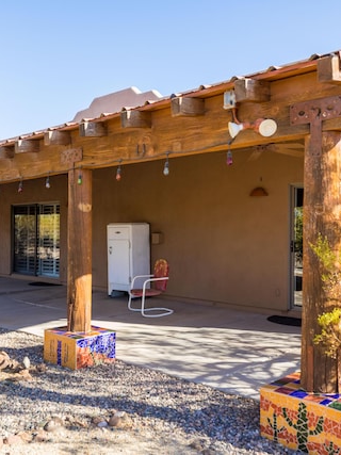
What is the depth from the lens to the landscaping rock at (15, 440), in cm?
305.7
